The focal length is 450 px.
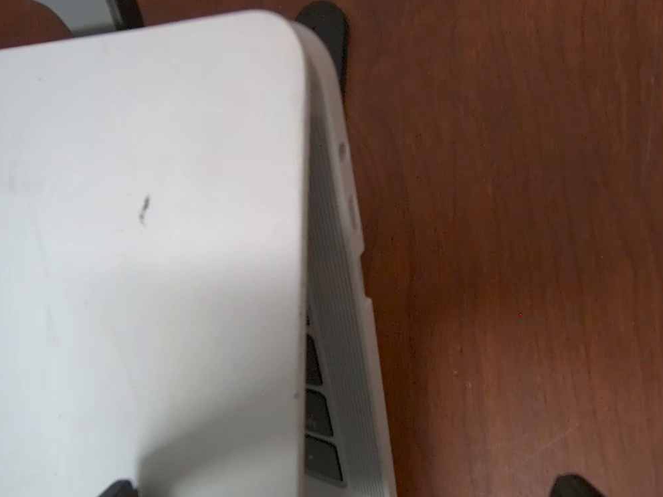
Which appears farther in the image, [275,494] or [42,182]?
[42,182]

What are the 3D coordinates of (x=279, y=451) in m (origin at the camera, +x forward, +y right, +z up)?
(0.078, -0.009, -0.033)

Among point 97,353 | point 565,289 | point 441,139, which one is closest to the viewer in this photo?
point 97,353

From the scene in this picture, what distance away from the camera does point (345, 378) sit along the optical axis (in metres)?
0.115

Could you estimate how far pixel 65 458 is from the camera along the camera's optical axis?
0.366 feet

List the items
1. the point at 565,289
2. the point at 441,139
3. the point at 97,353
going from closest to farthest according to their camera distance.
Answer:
the point at 97,353
the point at 565,289
the point at 441,139

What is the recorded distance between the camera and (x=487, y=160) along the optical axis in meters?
0.179

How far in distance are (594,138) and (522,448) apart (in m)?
0.112

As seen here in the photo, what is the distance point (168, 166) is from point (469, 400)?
145mm

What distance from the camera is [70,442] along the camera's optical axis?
0.359 feet

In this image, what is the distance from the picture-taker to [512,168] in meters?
0.175

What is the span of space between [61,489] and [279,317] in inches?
3.21

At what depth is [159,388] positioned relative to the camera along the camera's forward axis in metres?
0.092

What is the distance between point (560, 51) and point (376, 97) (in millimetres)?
76

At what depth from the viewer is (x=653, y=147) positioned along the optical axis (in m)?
0.152

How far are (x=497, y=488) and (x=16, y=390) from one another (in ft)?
0.538

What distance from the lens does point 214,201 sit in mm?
83

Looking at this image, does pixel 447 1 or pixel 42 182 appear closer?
pixel 42 182

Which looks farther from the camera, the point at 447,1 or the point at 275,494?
the point at 447,1

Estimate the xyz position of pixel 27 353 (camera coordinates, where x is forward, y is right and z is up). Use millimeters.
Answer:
(117, -76, -25)

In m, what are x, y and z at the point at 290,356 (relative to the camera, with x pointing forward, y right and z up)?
(0.076, -0.007, -0.017)

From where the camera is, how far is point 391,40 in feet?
0.663

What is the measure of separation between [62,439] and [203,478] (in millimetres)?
47
